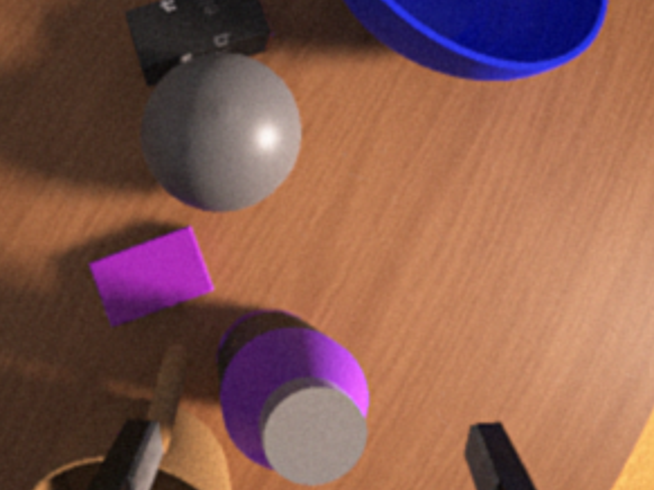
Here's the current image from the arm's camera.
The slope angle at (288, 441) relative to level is 0°.
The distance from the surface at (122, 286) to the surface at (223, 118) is 4 inches.
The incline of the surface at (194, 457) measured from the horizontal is 89°.
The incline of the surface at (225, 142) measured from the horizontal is 20°.
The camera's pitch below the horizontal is 77°.
